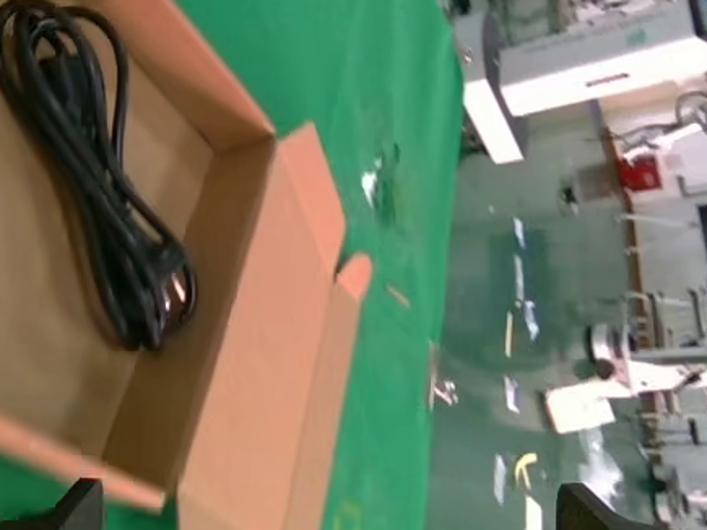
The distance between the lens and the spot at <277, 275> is 42.9 centimeters.
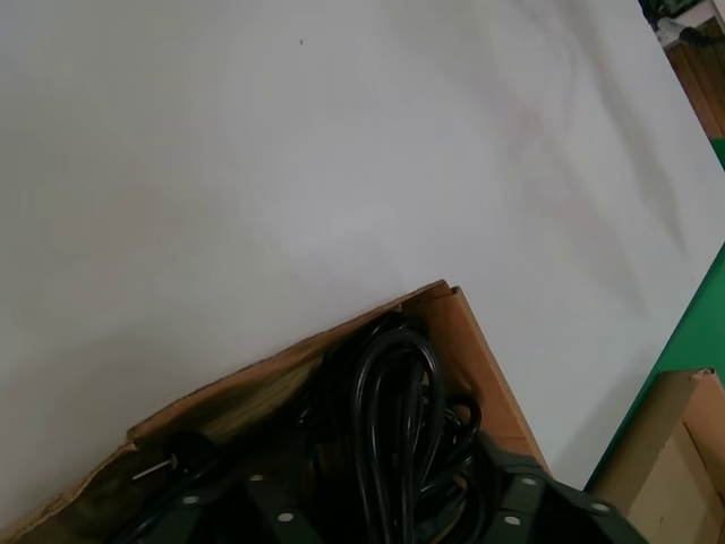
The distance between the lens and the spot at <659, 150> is 63.7 centimeters.
